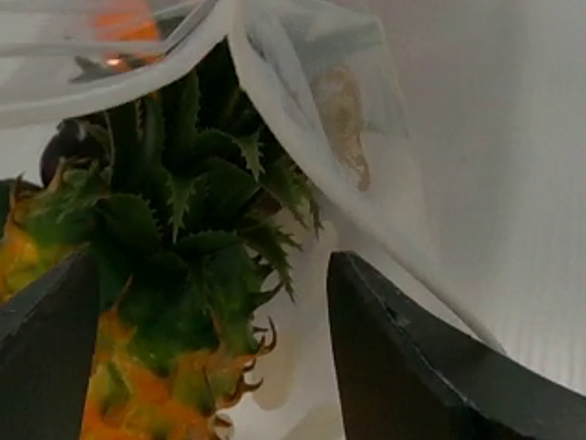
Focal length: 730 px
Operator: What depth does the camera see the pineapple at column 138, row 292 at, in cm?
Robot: About 20.2 centimeters.
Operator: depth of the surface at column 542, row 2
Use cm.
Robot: Estimated at 25.8 centimeters.
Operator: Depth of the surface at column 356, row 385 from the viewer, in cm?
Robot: 12.4 centimeters.
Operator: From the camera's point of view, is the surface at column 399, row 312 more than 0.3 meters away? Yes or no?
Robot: No.
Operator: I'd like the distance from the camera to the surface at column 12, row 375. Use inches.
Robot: The surface at column 12, row 375 sits about 3.6 inches away.
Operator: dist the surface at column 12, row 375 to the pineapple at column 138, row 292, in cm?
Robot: About 11.2 centimeters apart.
